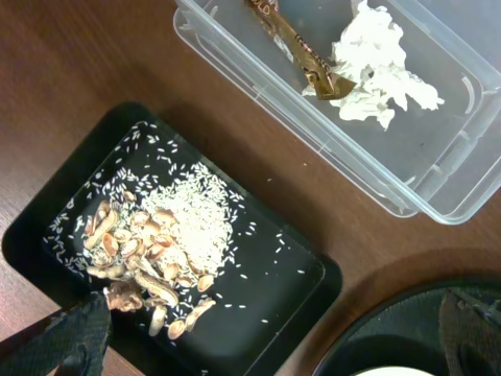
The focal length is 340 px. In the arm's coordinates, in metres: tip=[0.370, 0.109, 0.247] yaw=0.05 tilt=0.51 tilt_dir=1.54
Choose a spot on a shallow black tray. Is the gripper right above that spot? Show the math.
Shallow black tray: at (236, 345)
Spot straight below the gripper: (265, 236)
Offset right in the picture ≈ -0.028 m
Offset up in the picture ≈ -0.111 m
Picture right, in the arm's axes = (cos(yaw), sin(yaw)) = (cos(0.05), sin(0.05)) = (0.999, 0.050)
Picture up, in the arm's axes = (-sin(yaw), cos(yaw)) = (-0.050, 0.999)
Move = offset right × picture right + offset up × picture up = -0.028 × (0.999, 0.050) + (-0.111) × (-0.050, 0.999) = (-0.022, -0.112) m
New position = tip + move = (0.370, 0.109) + (-0.022, -0.112) = (0.348, -0.003) m
Length of the move = √((-0.022)² + (-0.112)²) = 0.114 m
Lined up (within 0.02 m)? 0.114 ≥ 0.02, so no
